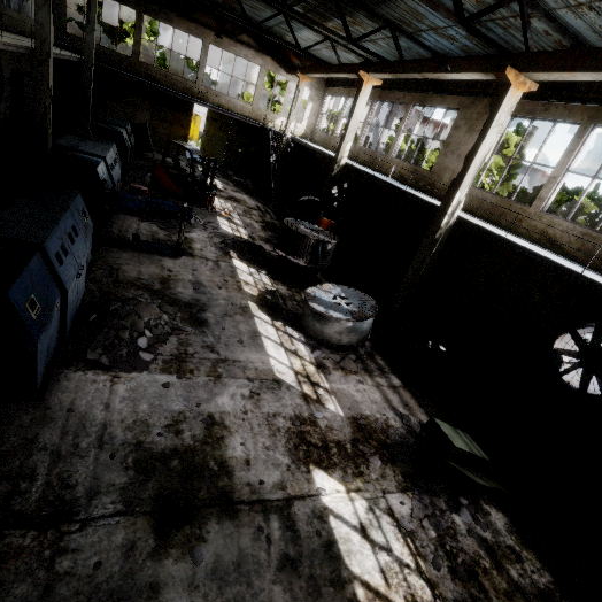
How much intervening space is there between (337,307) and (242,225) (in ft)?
30.4

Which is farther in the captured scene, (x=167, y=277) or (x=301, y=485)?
(x=167, y=277)

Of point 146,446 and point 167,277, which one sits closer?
point 146,446

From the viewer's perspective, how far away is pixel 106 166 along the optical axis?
12.6 m

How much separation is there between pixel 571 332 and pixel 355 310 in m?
6.28

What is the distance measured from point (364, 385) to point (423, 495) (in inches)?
116

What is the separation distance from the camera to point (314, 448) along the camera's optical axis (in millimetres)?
6437

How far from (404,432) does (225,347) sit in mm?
4345

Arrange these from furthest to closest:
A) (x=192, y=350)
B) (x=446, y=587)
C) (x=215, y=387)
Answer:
(x=192, y=350) → (x=215, y=387) → (x=446, y=587)

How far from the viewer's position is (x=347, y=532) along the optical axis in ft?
17.0

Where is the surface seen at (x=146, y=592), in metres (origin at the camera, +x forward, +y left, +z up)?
(3.83, 1.67, -3.14)

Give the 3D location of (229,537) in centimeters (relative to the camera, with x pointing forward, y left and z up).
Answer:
(460, 93, -306)

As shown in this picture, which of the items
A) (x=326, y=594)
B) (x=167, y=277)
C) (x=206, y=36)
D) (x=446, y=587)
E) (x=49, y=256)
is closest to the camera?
(x=326, y=594)

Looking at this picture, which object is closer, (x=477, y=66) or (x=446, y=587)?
(x=446, y=587)

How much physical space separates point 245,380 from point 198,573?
3707mm

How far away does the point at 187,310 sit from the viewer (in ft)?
30.2

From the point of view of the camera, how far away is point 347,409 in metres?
7.74

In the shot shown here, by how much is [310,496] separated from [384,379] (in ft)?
14.4

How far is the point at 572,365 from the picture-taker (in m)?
10.1

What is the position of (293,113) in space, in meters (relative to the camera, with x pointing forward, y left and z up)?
(26.47, 0.51, 13.04)

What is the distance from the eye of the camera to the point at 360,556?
4906mm

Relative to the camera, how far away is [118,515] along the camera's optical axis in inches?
175

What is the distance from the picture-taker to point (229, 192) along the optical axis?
2304 cm
